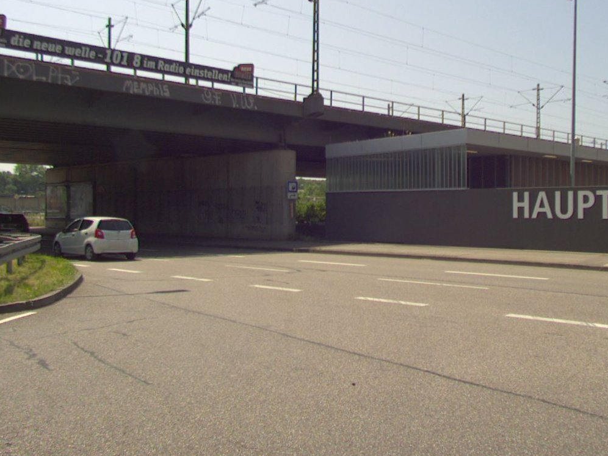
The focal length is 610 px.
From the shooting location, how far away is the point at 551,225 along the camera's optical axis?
22730 millimetres

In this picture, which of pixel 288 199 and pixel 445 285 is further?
pixel 288 199

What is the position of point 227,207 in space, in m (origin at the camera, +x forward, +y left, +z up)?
(35.52, 4.36, 1.13)

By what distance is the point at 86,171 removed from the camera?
46981 mm

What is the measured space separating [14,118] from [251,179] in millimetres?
12382

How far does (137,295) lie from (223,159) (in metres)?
24.0

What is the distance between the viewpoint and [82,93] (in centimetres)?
2681

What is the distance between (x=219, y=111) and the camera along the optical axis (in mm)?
30533

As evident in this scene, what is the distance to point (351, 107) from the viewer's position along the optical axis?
33959 millimetres

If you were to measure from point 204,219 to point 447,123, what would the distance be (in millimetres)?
16738

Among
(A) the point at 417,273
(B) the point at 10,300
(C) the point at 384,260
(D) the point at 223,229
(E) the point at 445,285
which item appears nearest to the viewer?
(B) the point at 10,300

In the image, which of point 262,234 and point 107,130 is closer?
point 107,130

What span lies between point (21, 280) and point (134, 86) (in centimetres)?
1568

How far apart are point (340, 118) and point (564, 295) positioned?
22.9m

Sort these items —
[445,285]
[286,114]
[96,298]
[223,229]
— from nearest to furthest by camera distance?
[96,298] < [445,285] < [286,114] < [223,229]

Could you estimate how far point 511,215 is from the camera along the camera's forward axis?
940 inches

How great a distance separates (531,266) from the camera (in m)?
19.0

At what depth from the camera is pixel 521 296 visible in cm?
1173

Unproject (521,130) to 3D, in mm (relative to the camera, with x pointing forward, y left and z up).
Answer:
(44754, -16498, 7163)

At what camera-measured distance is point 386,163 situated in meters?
28.5

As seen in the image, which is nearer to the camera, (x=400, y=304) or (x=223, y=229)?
(x=400, y=304)

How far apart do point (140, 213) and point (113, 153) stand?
18.0ft

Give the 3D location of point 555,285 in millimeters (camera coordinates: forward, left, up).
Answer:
(14085, -5985, -1342)
